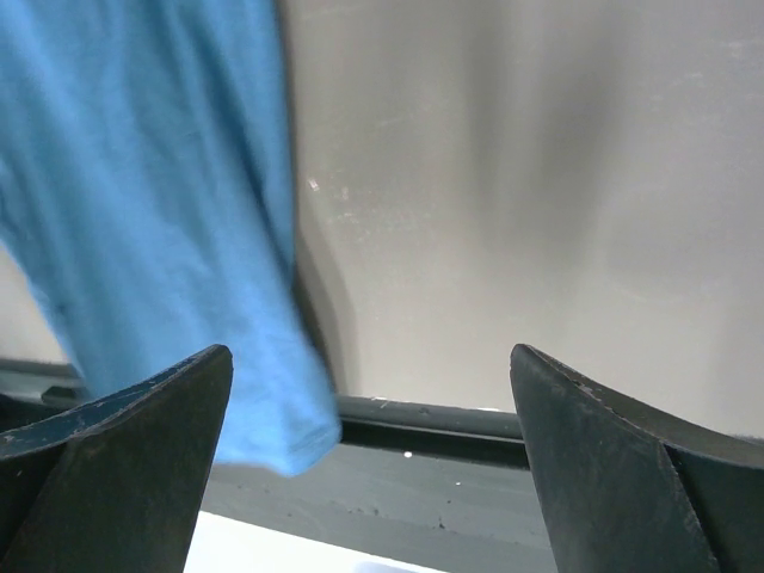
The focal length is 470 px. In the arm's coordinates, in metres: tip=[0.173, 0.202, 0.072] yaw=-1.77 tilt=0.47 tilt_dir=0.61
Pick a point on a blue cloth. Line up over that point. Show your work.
Blue cloth: at (147, 229)
Going straight down, the gripper lands at: (423, 265)
Gap right in the image ≈ -0.134 m
Gap up in the image ≈ 0.002 m
Image right, in the arm's axes = (cos(yaw), sin(yaw)) = (cos(-1.77), sin(-1.77)) = (-0.198, -0.980)
Image up, in the arm's axes = (-sin(yaw), cos(yaw)) = (0.980, -0.198)
Move = gap right × image right + gap up × image up = -0.134 × (-0.198, -0.980) + 0.002 × (0.980, -0.198) = (0.028, 0.131) m
New position = tip + move = (0.173, 0.202) + (0.028, 0.131) = (0.201, 0.333) m
Length of the move = √(0.028² + 0.131²) = 0.134 m
Lined up to begin with (within 0.02 m)? 0.134 ≥ 0.02, so no
